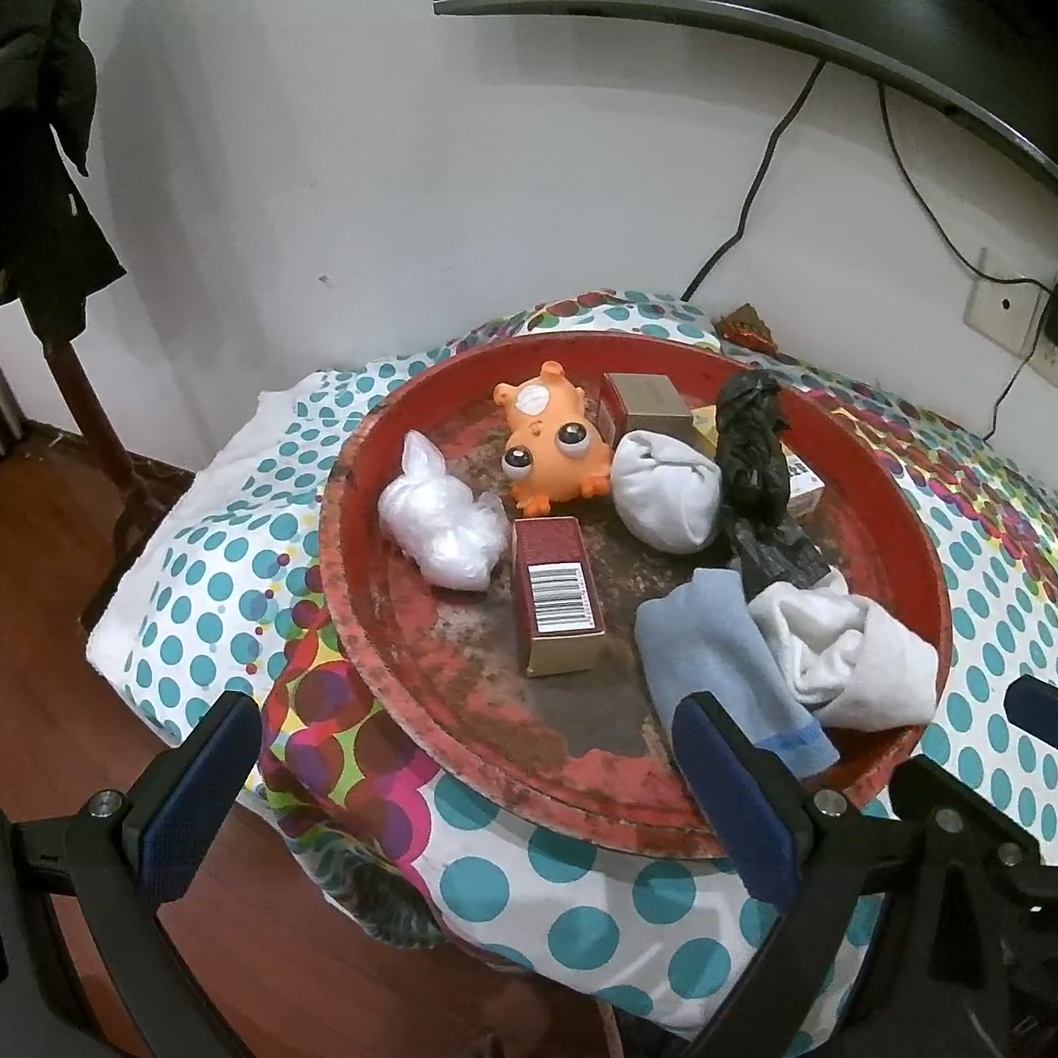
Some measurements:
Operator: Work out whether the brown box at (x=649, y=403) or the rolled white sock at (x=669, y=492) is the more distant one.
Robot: The brown box is the more distant one.
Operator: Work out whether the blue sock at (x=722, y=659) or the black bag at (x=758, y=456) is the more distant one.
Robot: The black bag is the more distant one.
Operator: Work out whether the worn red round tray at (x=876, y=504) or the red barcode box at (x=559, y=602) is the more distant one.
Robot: The worn red round tray is the more distant one.
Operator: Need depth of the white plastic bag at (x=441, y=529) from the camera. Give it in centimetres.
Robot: That's 21.6 cm.
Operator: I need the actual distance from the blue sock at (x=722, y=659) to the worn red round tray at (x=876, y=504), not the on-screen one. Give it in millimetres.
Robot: I'd say 189 mm.
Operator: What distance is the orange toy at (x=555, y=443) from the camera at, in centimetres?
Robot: About 23.7 cm from the camera.
